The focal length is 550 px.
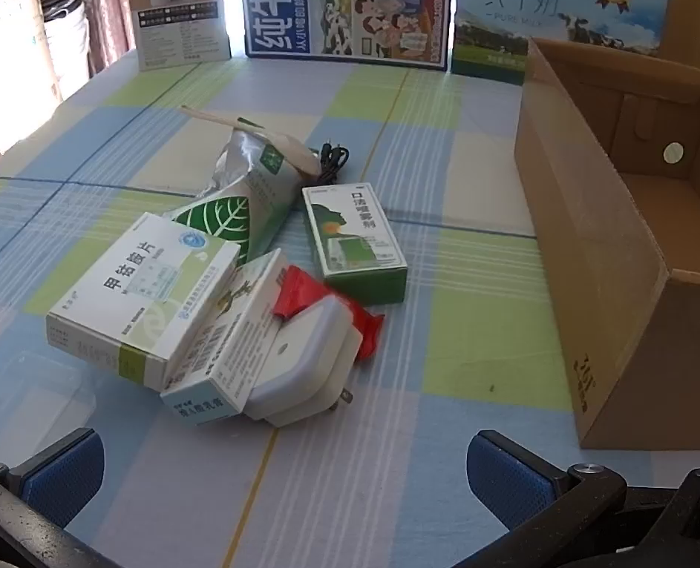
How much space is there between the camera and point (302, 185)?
1.538 feet

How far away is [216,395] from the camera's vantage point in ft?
0.88

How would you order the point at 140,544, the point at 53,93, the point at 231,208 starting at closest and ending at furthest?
the point at 140,544 → the point at 231,208 → the point at 53,93

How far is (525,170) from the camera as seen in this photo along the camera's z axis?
48.2cm

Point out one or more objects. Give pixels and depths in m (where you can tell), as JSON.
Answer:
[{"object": "open cardboard box", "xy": [681, 233], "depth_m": 0.454}, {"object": "small white ointment box", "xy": [225, 352], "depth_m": 0.279}, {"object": "black cable", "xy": [332, 159]}, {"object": "clear plastic tray", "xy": [21, 419]}, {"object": "green spray box", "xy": [355, 241], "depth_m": 0.386}, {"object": "red packet", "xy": [298, 291], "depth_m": 0.342}]

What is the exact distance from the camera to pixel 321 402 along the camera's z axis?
27.6cm

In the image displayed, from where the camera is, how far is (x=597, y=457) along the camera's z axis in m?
0.29

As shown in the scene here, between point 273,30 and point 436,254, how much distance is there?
0.46m

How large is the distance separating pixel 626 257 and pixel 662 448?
0.417ft

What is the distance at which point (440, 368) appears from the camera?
34.1 cm

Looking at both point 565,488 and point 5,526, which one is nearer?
point 5,526

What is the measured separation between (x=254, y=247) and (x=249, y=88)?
33.3cm

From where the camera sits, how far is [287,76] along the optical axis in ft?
2.24

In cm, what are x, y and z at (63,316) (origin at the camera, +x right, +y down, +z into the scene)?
(-14.9, 1.6, 26.3)

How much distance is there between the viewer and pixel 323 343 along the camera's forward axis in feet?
0.91

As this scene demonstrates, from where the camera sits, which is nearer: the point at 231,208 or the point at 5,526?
the point at 5,526

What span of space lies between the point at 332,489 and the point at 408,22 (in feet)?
1.98

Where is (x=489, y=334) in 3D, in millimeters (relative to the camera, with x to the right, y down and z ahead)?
(94, 33, 363)
